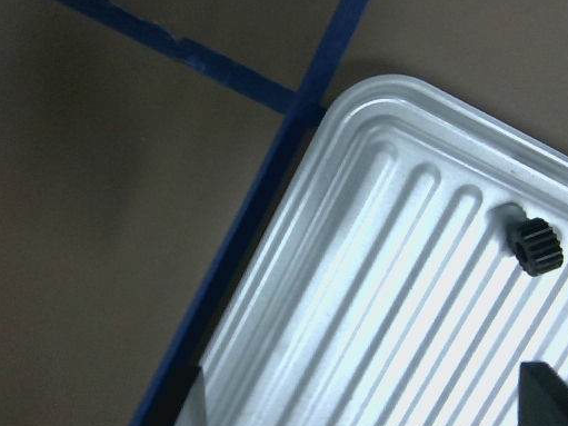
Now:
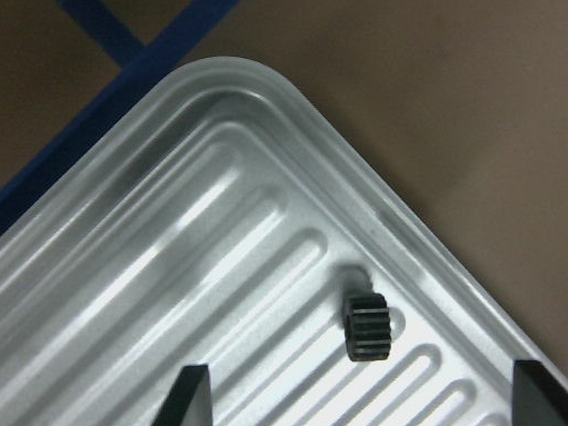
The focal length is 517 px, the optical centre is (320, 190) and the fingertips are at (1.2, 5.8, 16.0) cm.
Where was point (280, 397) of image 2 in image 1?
[480, 322]
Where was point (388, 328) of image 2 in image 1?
[557, 242]
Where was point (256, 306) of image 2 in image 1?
[440, 259]
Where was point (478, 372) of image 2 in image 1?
out of view
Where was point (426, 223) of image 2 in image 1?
[553, 146]
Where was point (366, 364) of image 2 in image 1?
[538, 277]
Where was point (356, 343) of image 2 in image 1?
[535, 261]
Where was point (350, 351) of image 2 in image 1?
[529, 269]
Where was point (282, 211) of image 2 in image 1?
[438, 180]
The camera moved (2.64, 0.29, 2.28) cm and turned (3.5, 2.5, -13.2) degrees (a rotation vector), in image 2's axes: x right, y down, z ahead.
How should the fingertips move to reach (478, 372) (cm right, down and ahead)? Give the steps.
In image 1: out of view, so can't triangulate
Depth: about 19.1 cm
Right of the camera = (x - centre x) * depth / focal length = (478 - 320) * 19.1 / 517 = 5.8 cm
Down from the camera = (y - centre y) * depth / focal length = (372 - 190) * 19.1 / 517 = 6.7 cm
Offset = (right, down, depth) - fingertips = (5.8, 6.7, 19.1) - (1.2, 5.8, 16.0) = (4.6, 0.9, 3.1) cm
Between the fingers? no
